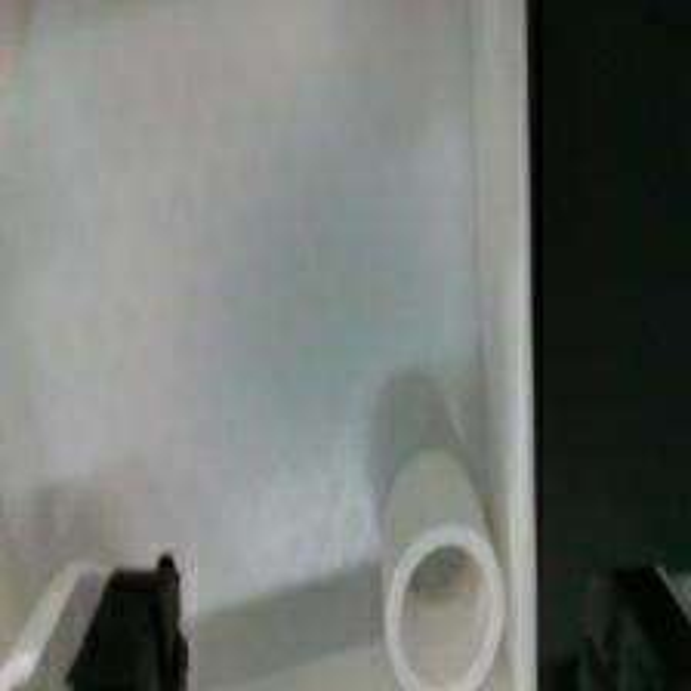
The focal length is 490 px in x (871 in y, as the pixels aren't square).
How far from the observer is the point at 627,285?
0.149 m

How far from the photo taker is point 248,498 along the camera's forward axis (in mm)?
153

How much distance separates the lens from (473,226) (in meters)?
0.142

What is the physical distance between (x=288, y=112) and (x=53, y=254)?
7.0cm

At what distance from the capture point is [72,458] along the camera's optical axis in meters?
0.147

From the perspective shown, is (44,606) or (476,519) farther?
(44,606)

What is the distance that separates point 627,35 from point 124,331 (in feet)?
0.493

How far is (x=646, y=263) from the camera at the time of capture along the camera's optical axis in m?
0.148

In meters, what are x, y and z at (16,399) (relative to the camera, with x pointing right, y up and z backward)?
(-0.098, -0.010, -0.143)

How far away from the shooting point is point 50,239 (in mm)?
137

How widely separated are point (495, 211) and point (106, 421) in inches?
4.67

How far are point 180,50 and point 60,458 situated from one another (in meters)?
0.078

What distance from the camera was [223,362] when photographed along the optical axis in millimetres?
145

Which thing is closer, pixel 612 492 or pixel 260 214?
pixel 260 214

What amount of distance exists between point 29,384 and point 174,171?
56 mm

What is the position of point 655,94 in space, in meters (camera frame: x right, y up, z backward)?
(0.087, 0.039, -0.139)

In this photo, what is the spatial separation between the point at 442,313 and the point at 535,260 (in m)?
0.028

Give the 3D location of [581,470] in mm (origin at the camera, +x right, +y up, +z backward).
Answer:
(75, -24, -159)

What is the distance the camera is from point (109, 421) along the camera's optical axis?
146mm

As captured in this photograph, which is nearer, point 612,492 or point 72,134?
point 72,134

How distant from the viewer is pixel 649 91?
0.456 feet
